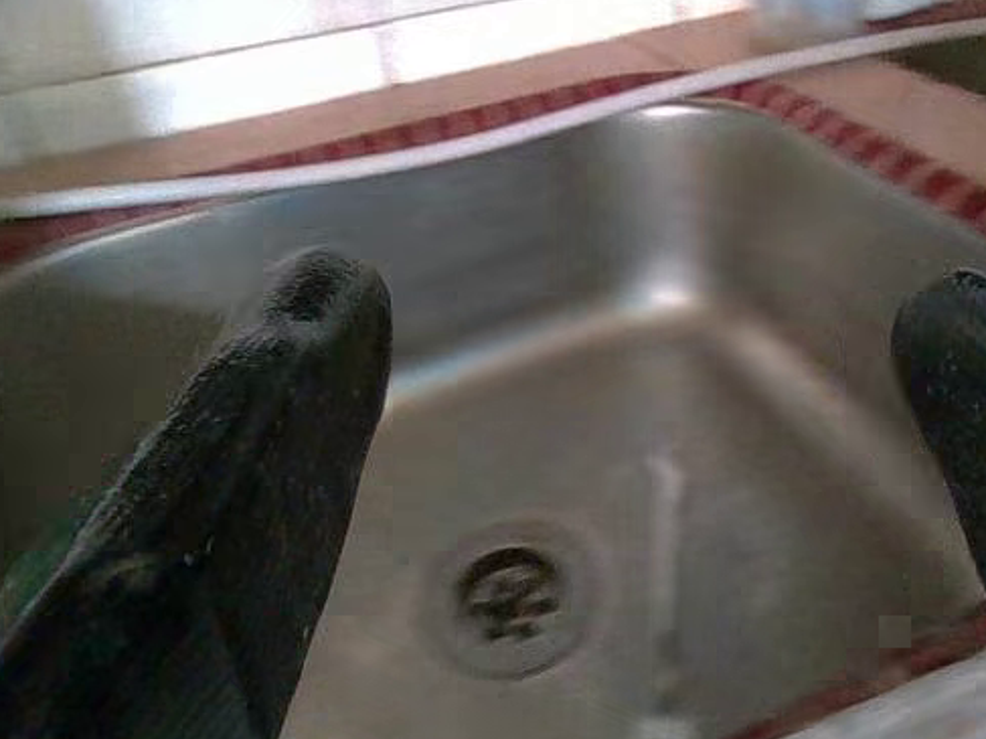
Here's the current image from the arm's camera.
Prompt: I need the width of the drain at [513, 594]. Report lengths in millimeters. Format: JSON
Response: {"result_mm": 71}

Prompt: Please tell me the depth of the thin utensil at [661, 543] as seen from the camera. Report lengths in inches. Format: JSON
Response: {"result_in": 14.8}

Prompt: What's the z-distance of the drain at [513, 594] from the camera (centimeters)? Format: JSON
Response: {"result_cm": 35.8}

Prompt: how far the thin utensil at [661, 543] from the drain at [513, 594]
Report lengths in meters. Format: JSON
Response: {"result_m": 0.070}

